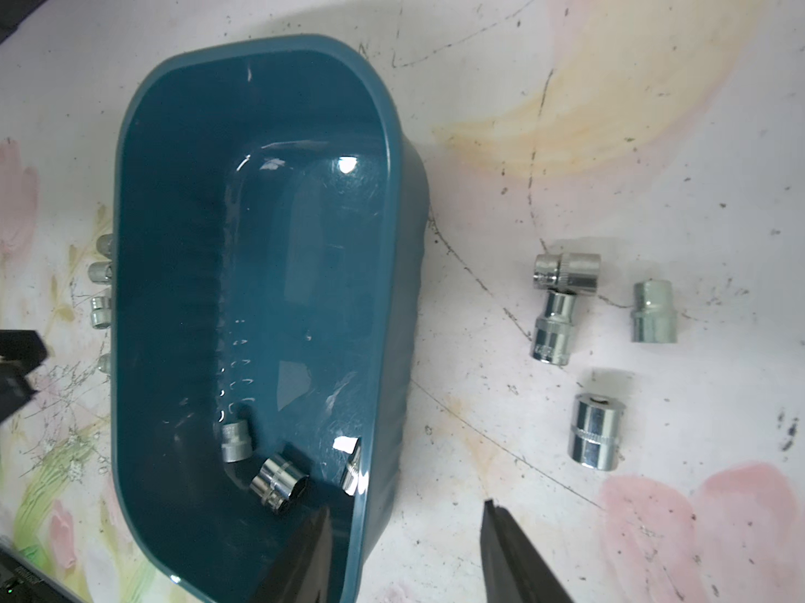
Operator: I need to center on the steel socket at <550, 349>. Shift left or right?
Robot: Right
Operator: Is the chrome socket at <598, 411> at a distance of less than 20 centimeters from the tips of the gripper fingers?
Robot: Yes
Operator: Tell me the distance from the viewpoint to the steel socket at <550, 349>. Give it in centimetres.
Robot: ~16.0 centimeters
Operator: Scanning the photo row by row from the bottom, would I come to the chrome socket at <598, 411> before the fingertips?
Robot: No
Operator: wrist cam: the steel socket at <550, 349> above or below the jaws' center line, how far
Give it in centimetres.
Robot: Up: 0.6 centimeters
